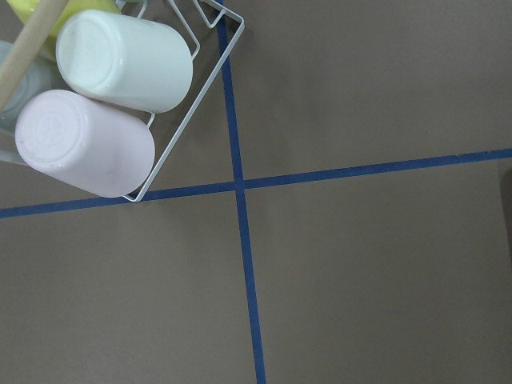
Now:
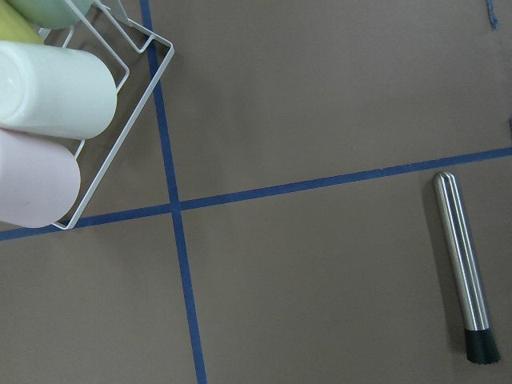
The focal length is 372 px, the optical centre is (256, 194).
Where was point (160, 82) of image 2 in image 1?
[229, 58]
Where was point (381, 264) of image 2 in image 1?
[450, 255]
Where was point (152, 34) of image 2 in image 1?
[223, 8]
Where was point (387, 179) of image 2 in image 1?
[463, 166]
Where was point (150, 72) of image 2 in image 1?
[220, 47]
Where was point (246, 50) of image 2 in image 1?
[318, 25]
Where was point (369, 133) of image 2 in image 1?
[445, 116]
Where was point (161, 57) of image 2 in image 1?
[230, 32]
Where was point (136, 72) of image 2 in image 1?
[206, 47]
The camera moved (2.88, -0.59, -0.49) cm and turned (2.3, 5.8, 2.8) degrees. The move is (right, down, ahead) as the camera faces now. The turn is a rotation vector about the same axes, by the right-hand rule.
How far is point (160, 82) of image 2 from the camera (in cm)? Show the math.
Match in image 1: (229, 58)
Lens distortion: small
Without the rotation = (229, 58) rotated by (-2.3, -5.8, -2.8) degrees = (185, 75)
Parallax in x = 185 - 160 = 25 px
Pixels from centre = 185 - 256 = -71 px
Depth = (focal length · move right - pixels from centre · move ahead) / parallax = (372 · 2.88 - (-71) · (-0.49)) / 25 = (1071.36 - 34.79) / 25 = 1036.57 / 25 = 41.5 cm
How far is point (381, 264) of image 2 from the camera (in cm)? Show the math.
Match in image 1: (450, 255)
Lens distortion: small
Without the rotation = (450, 255) rotated by (-2.3, -5.8, -2.8) degrees = (408, 259)
Parallax in x = 408 - 381 = 27 px
Pixels from centre = 408 - 256 = 152 px
Depth = (focal length · move right - pixels from centre · move ahead) / parallax = (372 · 2.88 - 152 · (-0.49)) / 27 = (1071.36 - (-74.48)) / 27 = 1145.84 / 27 = 42.4 cm
